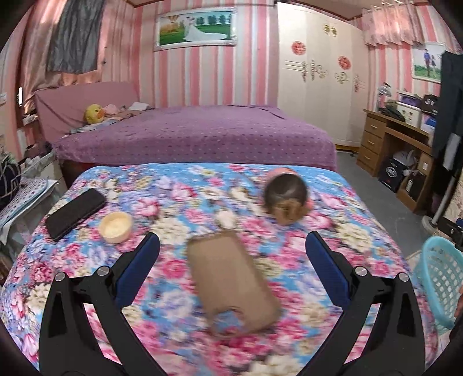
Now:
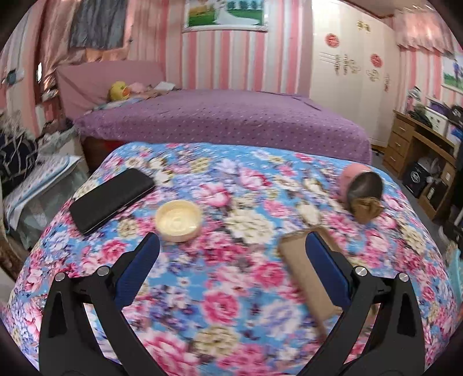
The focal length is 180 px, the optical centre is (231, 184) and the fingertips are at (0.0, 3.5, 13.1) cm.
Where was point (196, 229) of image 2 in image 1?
[127, 233]
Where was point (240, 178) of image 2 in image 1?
[171, 192]
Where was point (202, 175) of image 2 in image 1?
[143, 191]
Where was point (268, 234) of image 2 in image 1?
[182, 237]
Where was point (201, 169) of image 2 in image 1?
[143, 186]
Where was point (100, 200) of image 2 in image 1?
[67, 214]
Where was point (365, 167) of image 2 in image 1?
[286, 170]
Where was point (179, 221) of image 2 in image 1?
[117, 228]
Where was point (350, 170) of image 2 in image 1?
[269, 175]
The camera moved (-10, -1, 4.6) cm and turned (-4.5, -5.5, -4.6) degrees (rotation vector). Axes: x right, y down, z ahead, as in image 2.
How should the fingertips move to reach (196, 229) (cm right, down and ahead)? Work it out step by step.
Match in image 1: (127, 233)
Lens distortion: too large to triangulate
Estimated depth ~ 20.6 cm
Right of the camera ~ -4.1 cm
Down from the camera ~ 5.4 cm
From the fingertips = (right, down, depth) - fingertips = (-4.1, 5.4, 20.6) - (0.0, 3.5, 13.1) = (-4.1, 1.9, 7.5) cm
Between the fingers? no
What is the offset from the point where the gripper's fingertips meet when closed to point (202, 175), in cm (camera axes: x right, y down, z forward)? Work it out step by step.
Match in image 1: (143, 191)
Lens distortion: too large to triangulate
Estimated depth ~ 31.2 cm
Right of the camera = (x - centre x) * depth / focal length = (202 - 231) * 31.2 / 180 = -5.0 cm
Down from the camera = (y - centre y) * depth / focal length = (175 - 184) * 31.2 / 180 = -1.6 cm
From the fingertips = (right, down, depth) - fingertips = (-5.0, -1.6, 31.2) - (0.0, 3.5, 13.1) = (-5.0, -5.1, 18.1) cm
Between the fingers? no
